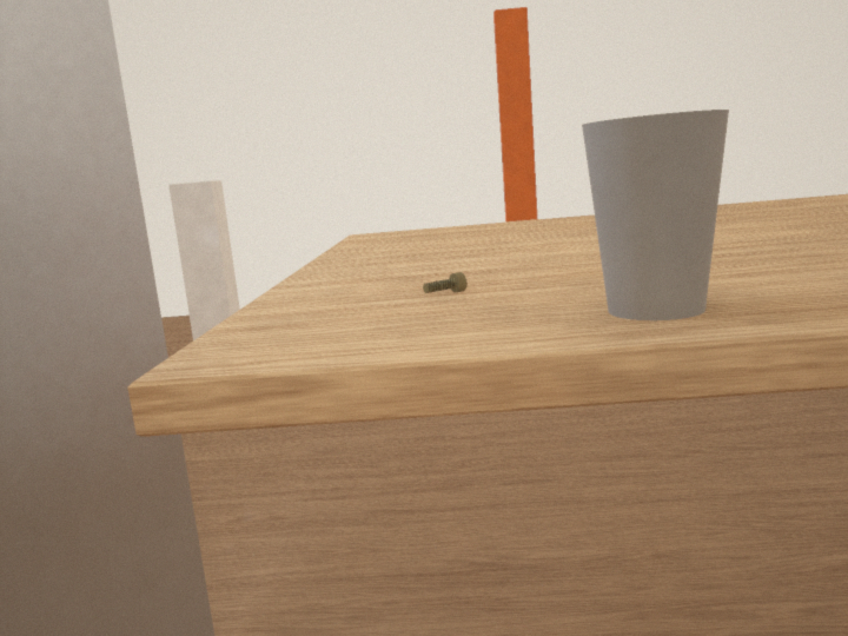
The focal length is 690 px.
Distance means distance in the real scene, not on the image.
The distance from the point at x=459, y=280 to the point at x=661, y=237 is 182 mm.
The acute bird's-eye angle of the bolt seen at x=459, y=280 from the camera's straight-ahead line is 60 degrees.
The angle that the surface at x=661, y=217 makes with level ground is 84 degrees.
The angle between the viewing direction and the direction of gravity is 78 degrees.
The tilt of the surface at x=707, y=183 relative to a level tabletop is 84 degrees.
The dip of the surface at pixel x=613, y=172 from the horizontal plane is 84 degrees.
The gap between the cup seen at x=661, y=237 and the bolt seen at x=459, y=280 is 127 mm.
